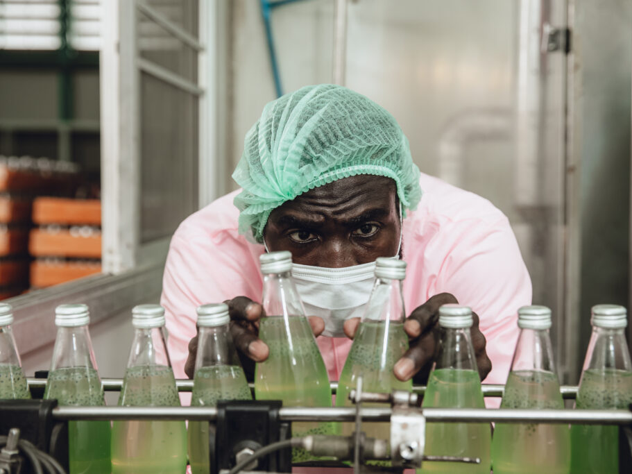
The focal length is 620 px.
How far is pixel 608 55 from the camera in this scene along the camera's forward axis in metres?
2.30

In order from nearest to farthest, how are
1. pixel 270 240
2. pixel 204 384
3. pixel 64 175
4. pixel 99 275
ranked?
pixel 204 384 → pixel 270 240 → pixel 99 275 → pixel 64 175

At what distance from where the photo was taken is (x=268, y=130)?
1.13 meters

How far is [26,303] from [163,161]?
48.0 inches

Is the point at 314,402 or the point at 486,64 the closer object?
the point at 314,402

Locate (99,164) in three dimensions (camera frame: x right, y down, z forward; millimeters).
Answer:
(-2568, -865, 7373)

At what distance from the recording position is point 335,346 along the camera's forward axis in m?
1.33

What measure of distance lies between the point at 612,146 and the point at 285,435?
6.79ft

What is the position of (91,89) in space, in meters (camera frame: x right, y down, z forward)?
(-2.51, -1.64, 6.94)

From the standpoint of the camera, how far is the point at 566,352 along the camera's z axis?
99.2 inches

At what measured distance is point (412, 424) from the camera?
625mm

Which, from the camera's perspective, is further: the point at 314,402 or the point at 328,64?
the point at 328,64

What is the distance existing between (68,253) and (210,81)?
114 centimetres

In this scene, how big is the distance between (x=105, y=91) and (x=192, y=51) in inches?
34.9

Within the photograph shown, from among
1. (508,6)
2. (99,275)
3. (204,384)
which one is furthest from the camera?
(508,6)

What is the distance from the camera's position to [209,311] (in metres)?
0.74

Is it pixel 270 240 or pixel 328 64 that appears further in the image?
pixel 328 64

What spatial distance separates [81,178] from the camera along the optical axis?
15.4ft

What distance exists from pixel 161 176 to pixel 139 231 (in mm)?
346

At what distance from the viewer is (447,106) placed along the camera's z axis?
2773 millimetres

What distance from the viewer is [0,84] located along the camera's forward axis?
7115 millimetres

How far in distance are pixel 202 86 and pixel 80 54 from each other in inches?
170

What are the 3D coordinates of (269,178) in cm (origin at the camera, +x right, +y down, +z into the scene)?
(-8, -10, 109)
